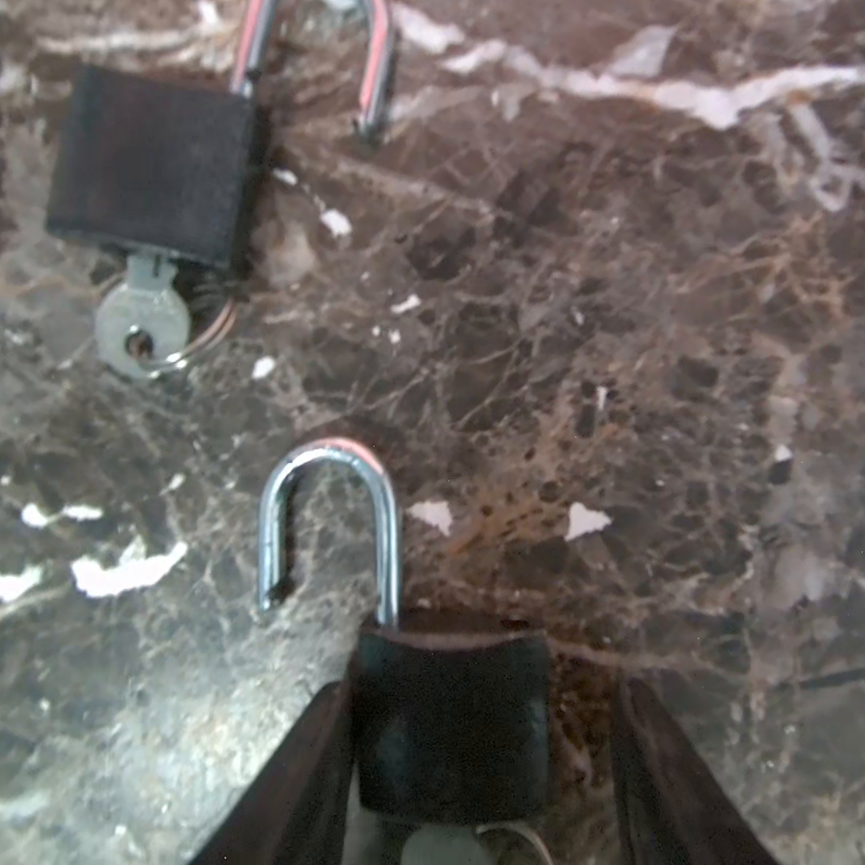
<question>I'd like to know the width of the key at (142, 313).
A. 0.166 m
B. 0.076 m
C. 0.035 m
D. 0.016 m</question>
<answer>D</answer>
<question>Give an estimate of the distance between the key at (142, 313) and the dull dark padlock at (157, 170).
A. 0.023 m
B. 0.047 m</question>
<answer>A</answer>
<question>Give me the range from the camera to the key at (142, 313).
A. 0.054 m
B. 0.094 m
C. 0.164 m
D. 0.031 m</question>
<answer>B</answer>
